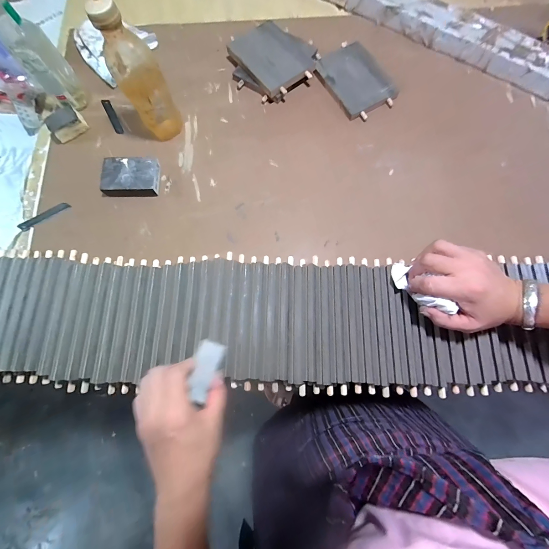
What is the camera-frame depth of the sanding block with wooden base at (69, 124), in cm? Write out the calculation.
Edge pixels: (50, 134), (81, 114)
Actual size across the view ≈ 7.2 cm
Size in the image = √((81 - 50)² + (134 - 114)²) = 37 px
Focal length ≈ 270 px
Depth = focal length × actual size / size in the image = 270 × 7.2 / 37 = 52.5 cm
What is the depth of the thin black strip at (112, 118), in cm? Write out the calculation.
Edge pixels: (104, 99), (121, 134)
Actual size across the view ≈ 8.0 cm
Size in the image = √((121 - 104)² + (134 - 99)²) = 39 px
Depth = focal length × actual size / size in the image = 270 × 8.0 / 39 = 55.4 cm
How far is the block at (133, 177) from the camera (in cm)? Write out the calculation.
Edge pixels: (100, 177), (160, 177)
Actual size across the view ≈ 11.3 cm
Size in the image = 160 - 100 = 60 px
Depth = focal length × actual size / size in the image = 270 × 11.3 / 60 = 50.9 cm
